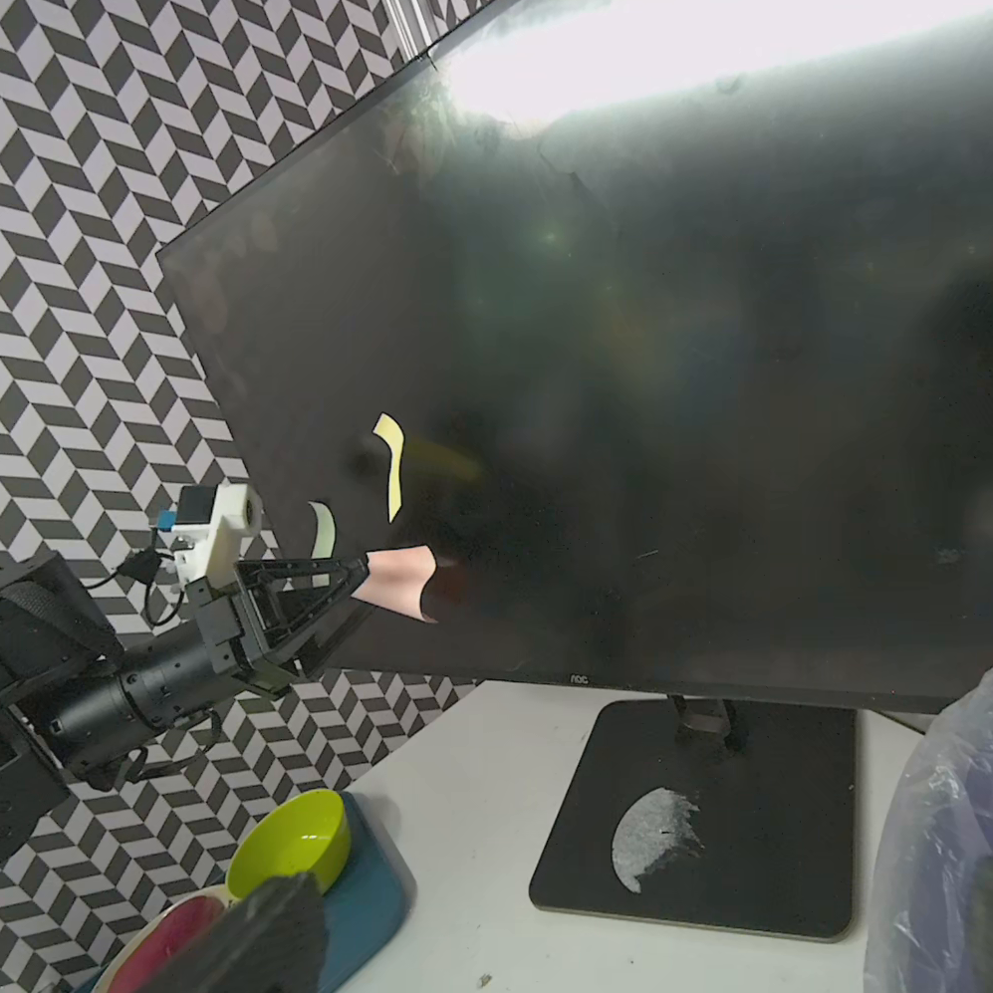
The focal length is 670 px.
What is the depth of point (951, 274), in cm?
24.5
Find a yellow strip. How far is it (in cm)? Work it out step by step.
Pixel: (383, 426)
Endpoints: (384, 413), (401, 505)
Span in pixels = sqrt((401 - 384)^2 + (505 - 413)^2) = 94 px
Physical span: about 6.0 cm
Depth = focal length * physical span / span in pixels = 670 * 6.0 / 94 = 42.8 cm
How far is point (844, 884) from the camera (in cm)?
44.3
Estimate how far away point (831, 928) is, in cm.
42.3
